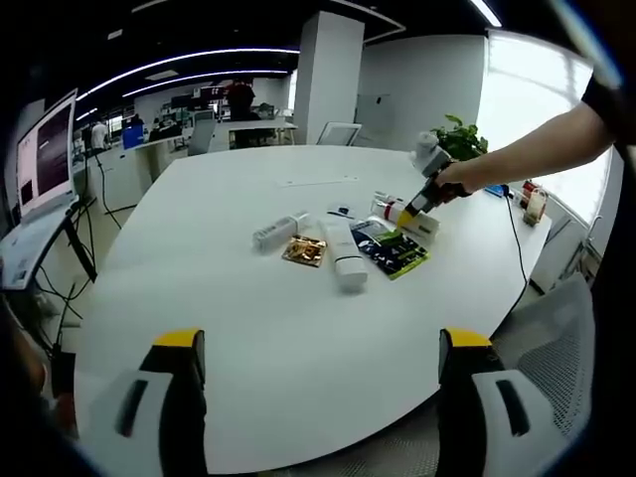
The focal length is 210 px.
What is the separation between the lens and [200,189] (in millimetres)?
538

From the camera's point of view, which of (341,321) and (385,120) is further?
(385,120)

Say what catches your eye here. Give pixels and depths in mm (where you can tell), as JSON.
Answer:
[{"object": "products", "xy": [344, 248], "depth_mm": 323}, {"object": "plant", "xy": [462, 134], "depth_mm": 745}, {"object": "mesh chair", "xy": [556, 338]}, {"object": "laptop", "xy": [45, 148]}, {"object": "gold sachet", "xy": [303, 249], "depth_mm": 354}]

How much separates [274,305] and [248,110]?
387.0 cm

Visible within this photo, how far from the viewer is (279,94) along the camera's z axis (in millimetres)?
5127

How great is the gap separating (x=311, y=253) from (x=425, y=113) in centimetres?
298.2

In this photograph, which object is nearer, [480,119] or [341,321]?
[341,321]

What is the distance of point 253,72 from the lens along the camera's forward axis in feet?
14.459

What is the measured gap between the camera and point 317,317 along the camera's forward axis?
249 millimetres

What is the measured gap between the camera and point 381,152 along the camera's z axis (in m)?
1.250

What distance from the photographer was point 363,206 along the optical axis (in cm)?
51.9

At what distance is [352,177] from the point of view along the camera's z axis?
70.4 cm

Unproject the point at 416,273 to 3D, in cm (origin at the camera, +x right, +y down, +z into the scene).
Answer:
(16.1, 6.2, 33.0)

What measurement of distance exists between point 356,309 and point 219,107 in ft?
17.486

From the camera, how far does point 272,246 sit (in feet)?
1.148

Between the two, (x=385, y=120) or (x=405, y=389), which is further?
(x=385, y=120)

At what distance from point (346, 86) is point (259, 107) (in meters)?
1.753

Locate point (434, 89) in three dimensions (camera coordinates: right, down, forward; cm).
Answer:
(152.1, -200.1, 201.0)
